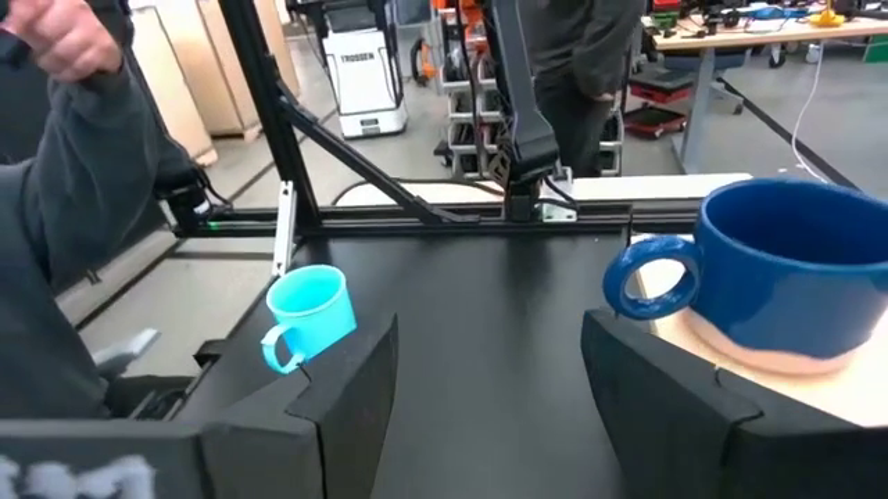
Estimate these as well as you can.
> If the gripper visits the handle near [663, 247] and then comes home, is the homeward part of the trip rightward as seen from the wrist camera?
no
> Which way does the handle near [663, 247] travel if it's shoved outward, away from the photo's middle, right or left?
right
